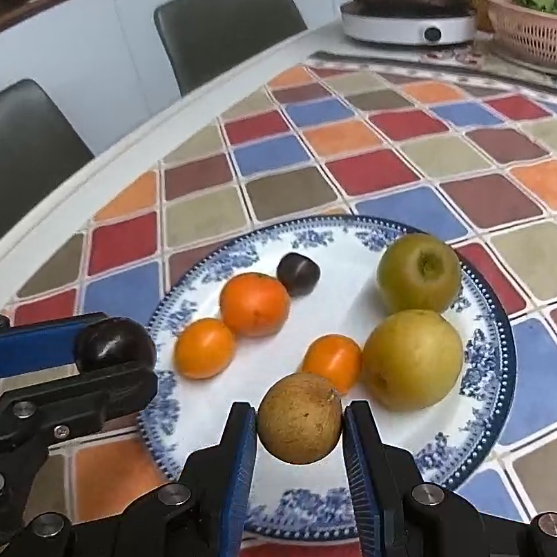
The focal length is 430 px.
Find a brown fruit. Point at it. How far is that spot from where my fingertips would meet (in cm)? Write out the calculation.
Where the fingertips would meet: at (302, 417), depth: about 12.9 cm
Brown fruit: at (301, 427), depth: about 11.3 cm
Forward = object depth - fingertip depth = 11.3 - 12.9 = -1.6 cm
Right of the fingertips: about -0.1 cm
Down from the fingertips: about -0.2 cm
Distance = sqrt(forward^2 + right^2 + down^2) = sqrt((-1.6)^2 + (-0.1)^2 + (-0.2)^2) = 1.6 cm
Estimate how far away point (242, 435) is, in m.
0.103
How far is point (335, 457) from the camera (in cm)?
19.8
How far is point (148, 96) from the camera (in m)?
1.038
